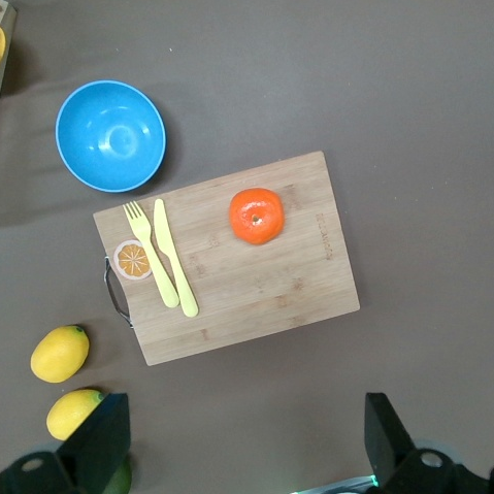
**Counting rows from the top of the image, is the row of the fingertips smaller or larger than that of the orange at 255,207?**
larger

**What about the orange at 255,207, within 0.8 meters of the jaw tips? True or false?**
true

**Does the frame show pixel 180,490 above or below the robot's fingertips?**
below

